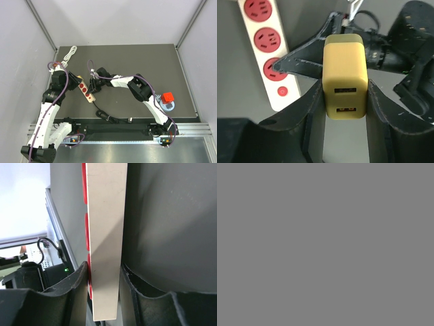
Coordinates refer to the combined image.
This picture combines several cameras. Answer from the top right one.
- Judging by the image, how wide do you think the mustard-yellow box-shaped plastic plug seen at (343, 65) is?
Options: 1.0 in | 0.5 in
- 1.0 in
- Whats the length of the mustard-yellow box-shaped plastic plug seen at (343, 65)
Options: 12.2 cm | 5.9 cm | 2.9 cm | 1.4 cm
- 5.9 cm
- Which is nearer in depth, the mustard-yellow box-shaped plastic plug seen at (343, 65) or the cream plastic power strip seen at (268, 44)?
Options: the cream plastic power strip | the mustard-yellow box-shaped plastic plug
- the mustard-yellow box-shaped plastic plug
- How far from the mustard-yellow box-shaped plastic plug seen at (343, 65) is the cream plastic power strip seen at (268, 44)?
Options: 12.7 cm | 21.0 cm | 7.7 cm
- 21.0 cm
